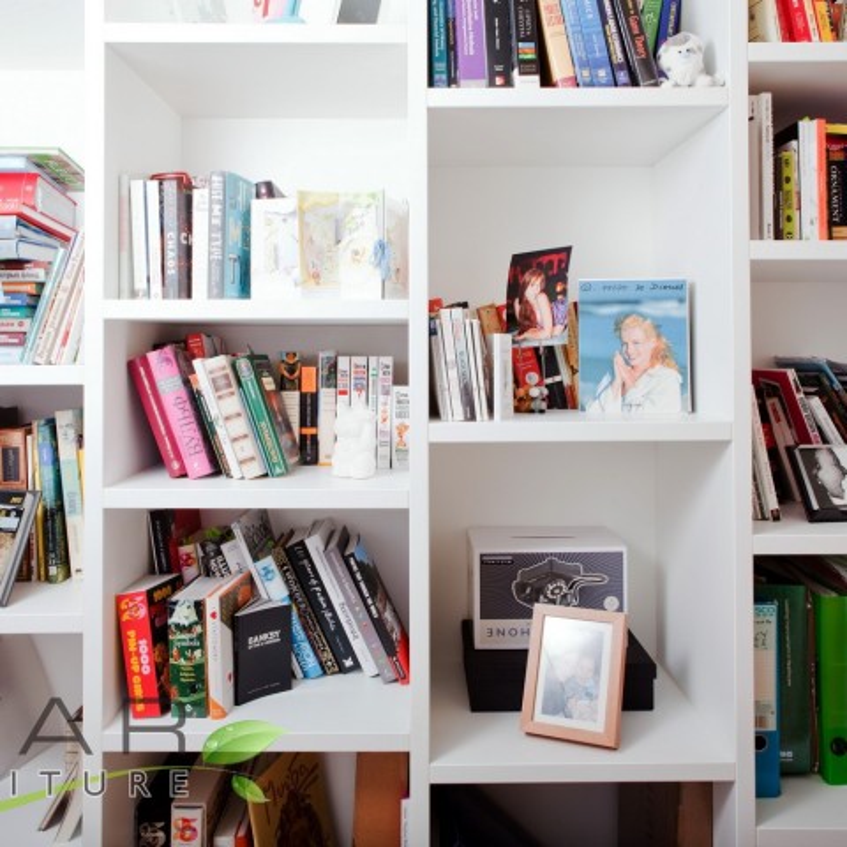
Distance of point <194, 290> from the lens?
1.40 m.
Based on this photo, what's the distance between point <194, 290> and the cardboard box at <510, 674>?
0.75 m.
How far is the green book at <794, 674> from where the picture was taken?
1.38 m.
